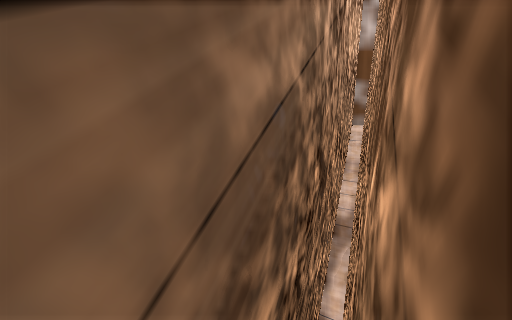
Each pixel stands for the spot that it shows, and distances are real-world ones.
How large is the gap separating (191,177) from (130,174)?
2.8 centimetres

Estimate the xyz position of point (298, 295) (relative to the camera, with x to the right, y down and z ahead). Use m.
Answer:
(0.070, 0.225, 0.357)

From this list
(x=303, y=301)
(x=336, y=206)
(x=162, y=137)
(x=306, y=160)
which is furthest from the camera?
(x=336, y=206)

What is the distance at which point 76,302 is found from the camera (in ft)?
0.19

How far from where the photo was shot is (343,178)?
1268mm

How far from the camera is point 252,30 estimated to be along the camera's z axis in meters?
0.12

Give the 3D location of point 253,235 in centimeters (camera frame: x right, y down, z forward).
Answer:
(-0.2, 5.6, 15.8)

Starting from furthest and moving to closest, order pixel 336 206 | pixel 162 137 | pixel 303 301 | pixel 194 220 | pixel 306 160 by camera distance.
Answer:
1. pixel 336 206
2. pixel 303 301
3. pixel 306 160
4. pixel 194 220
5. pixel 162 137

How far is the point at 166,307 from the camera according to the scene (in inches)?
3.40

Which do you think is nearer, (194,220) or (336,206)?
(194,220)

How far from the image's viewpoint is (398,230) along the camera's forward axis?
0.277 ft

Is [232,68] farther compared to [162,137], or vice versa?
[232,68]

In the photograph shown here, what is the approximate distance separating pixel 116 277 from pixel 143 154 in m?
0.04

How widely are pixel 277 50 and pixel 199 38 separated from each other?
0.09 metres

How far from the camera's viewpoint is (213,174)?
10.5cm

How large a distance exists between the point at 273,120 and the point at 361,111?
1609 mm

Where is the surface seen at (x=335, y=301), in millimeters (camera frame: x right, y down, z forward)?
(304, 540, 821)

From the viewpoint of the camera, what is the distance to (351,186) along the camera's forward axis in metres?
1.21

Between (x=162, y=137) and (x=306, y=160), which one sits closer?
(x=162, y=137)

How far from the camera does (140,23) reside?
0.210 feet

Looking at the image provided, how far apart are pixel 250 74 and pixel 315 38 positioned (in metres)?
0.19

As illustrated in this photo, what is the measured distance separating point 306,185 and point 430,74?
0.845ft

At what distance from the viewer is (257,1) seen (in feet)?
0.41
